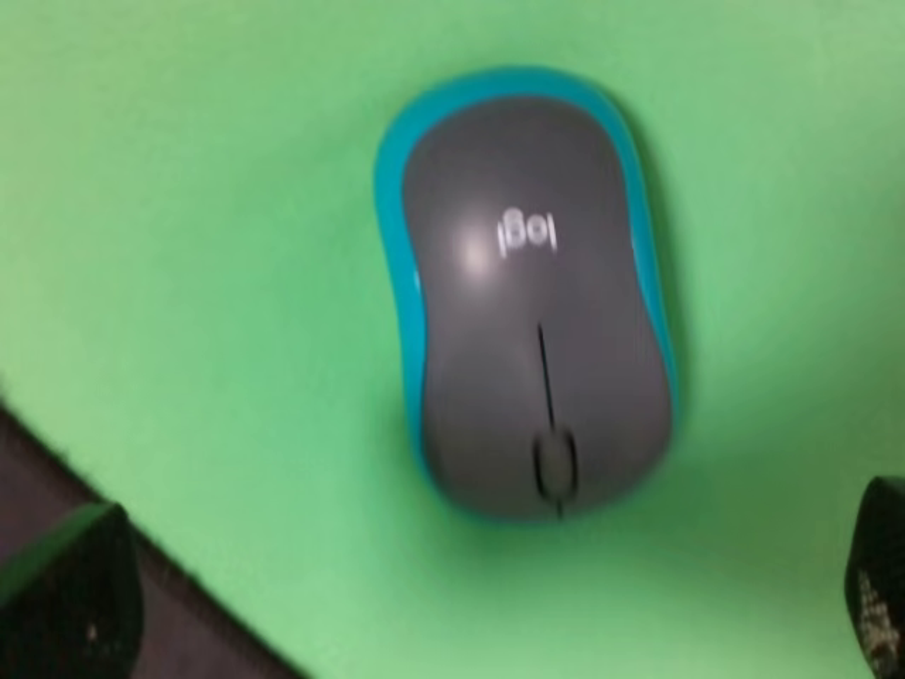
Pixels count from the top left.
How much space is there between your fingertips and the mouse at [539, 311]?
Approximately 5.5 cm
